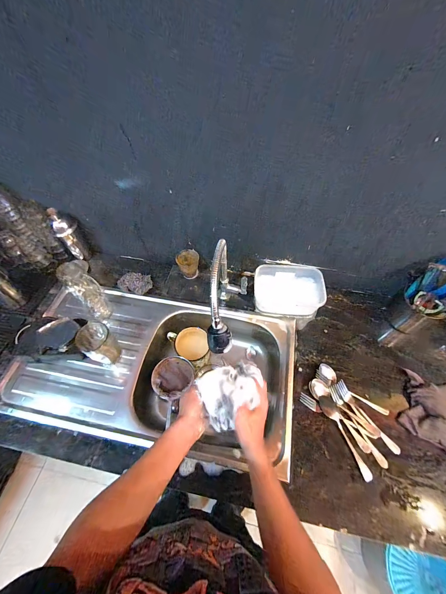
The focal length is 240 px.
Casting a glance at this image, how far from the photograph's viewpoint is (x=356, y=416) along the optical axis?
583 millimetres

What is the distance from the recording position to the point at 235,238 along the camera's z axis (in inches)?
29.20

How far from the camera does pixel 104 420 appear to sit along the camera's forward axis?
0.61 m

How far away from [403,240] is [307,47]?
50.4 cm

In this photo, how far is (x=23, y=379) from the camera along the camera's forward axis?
0.65 meters

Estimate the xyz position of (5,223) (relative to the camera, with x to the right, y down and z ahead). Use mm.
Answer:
(-686, -232, 771)

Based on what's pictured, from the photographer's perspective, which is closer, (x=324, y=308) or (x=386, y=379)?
(x=386, y=379)

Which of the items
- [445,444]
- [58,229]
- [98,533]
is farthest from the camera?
[58,229]

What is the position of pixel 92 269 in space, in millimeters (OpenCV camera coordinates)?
(-465, -97, 867)

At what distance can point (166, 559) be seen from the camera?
303 mm

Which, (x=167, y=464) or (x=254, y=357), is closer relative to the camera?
(x=167, y=464)

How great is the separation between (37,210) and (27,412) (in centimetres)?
59.2

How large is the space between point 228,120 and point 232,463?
0.78m

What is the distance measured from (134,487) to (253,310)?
509mm

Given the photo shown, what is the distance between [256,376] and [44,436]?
520mm

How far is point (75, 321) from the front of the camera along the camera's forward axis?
2.396ft

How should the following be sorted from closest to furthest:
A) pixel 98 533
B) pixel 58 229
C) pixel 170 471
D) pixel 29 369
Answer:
pixel 98 533 → pixel 170 471 → pixel 29 369 → pixel 58 229

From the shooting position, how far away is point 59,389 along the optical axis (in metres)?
0.65

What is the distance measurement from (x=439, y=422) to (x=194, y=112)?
0.90 meters

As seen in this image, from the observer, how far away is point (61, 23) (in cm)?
48.0

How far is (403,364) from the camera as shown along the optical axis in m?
0.67

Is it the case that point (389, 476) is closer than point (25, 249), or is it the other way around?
point (389, 476)

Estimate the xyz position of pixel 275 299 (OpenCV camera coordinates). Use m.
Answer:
(0.162, 0.008, 0.761)
